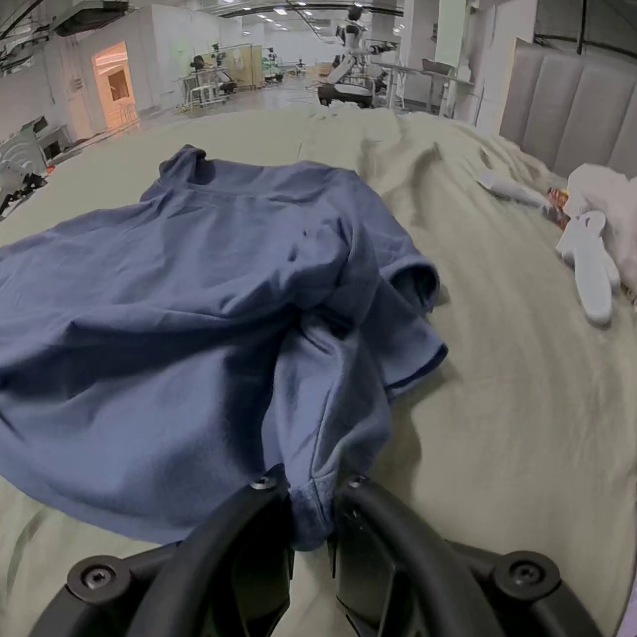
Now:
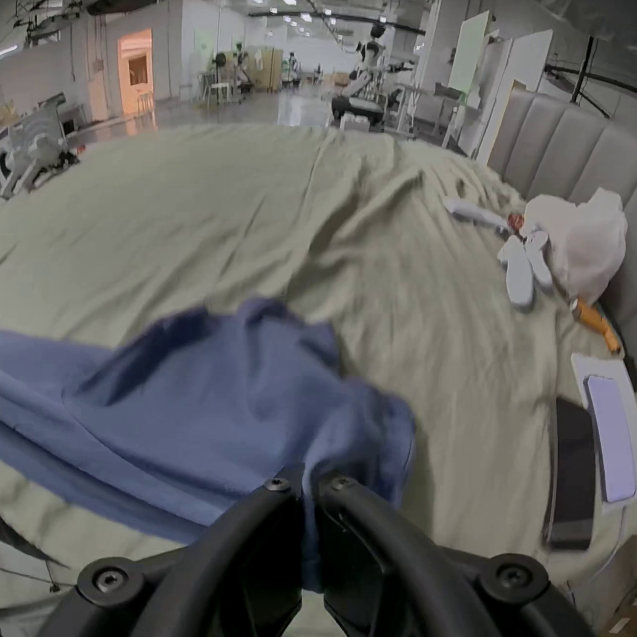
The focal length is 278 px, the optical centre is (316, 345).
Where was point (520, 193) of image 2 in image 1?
[546, 164]
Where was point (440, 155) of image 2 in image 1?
[448, 125]
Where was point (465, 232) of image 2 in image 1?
[512, 215]
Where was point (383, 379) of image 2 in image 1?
[446, 511]
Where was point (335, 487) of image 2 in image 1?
on the gripper
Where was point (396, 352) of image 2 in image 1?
[465, 452]
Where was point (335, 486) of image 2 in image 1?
on the gripper
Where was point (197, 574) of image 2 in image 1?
on the gripper
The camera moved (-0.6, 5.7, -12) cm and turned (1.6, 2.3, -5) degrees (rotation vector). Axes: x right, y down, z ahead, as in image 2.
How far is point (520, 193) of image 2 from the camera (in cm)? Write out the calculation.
In image 1: (546, 164)
Lens distortion: too large to triangulate
Depth ~ 58.5 cm
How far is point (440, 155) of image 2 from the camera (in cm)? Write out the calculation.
In image 1: (448, 125)
Lens distortion: too large to triangulate
Depth ~ 68.3 cm
